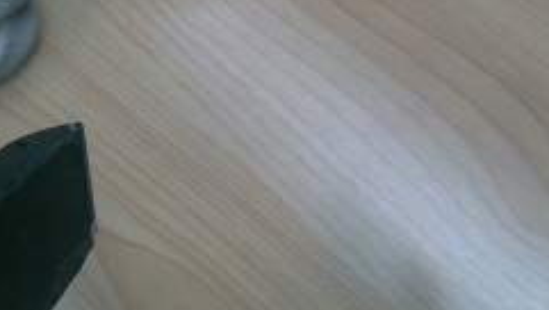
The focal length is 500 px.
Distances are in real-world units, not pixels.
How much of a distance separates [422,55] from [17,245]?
0.150 meters

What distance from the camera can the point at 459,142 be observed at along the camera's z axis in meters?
0.168

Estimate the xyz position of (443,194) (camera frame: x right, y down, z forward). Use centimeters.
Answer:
(5.6, 1.3, 16.3)

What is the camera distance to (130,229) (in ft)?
0.550

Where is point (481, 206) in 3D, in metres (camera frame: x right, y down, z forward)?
(0.068, 0.017, 0.161)

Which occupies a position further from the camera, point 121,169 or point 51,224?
point 121,169

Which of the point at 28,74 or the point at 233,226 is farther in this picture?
the point at 28,74

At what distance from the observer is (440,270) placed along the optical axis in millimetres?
156

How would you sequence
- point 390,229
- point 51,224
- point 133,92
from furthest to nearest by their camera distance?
1. point 133,92
2. point 390,229
3. point 51,224

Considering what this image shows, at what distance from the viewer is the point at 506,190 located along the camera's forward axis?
16.2cm

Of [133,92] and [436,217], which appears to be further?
[133,92]

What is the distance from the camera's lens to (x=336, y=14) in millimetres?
188

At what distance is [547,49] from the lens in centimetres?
17.7

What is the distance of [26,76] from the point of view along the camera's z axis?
0.189m

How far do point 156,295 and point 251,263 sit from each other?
31 millimetres

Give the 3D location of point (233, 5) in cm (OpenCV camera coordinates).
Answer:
(-1.6, -5.9, 19.3)

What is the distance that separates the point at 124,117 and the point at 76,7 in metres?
0.055

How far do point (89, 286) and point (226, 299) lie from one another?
4.4 cm

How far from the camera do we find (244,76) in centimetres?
18.2

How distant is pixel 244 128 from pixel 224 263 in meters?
0.046

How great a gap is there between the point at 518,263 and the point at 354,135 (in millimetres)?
65

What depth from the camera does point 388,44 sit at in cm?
18.2

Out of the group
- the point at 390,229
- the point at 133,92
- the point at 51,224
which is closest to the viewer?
the point at 51,224
